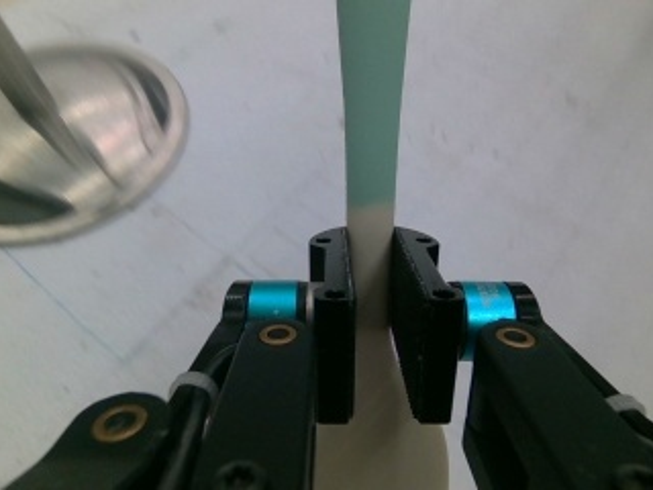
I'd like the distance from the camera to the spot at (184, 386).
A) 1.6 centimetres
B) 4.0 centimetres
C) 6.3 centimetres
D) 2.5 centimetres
C) 6.3 centimetres
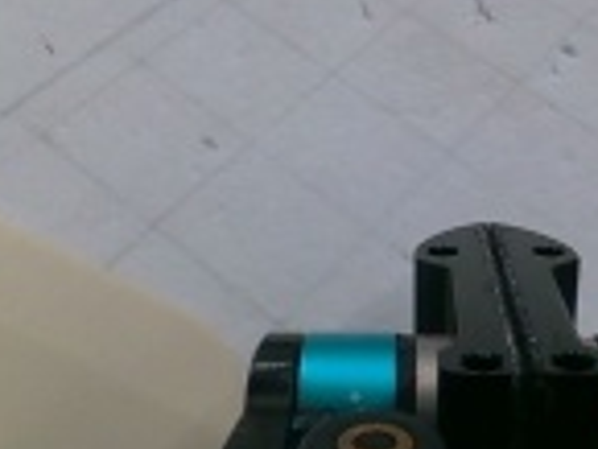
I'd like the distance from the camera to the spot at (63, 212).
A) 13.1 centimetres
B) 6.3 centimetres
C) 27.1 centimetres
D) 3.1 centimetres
A) 13.1 centimetres
